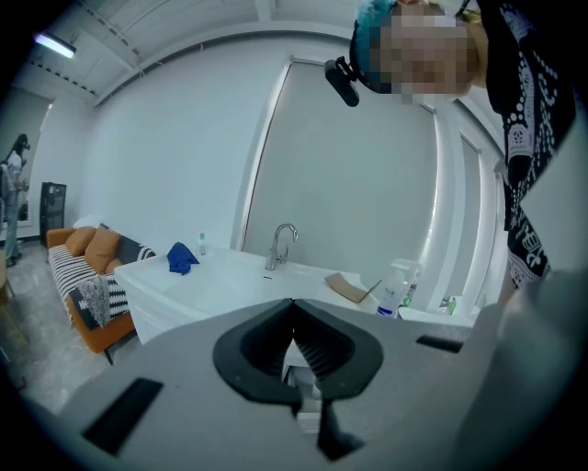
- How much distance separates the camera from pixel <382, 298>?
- Somewhere near 36.7 cm.
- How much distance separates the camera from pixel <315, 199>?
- Somewhere near 91.7 cm.
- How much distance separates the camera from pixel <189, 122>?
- Somewhere near 70.3 cm.
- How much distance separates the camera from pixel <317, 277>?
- Somewhere near 72.1 cm.
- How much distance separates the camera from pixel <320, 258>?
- Somewhere near 95.5 cm.
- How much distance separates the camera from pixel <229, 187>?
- Somewhere near 74.0 cm.
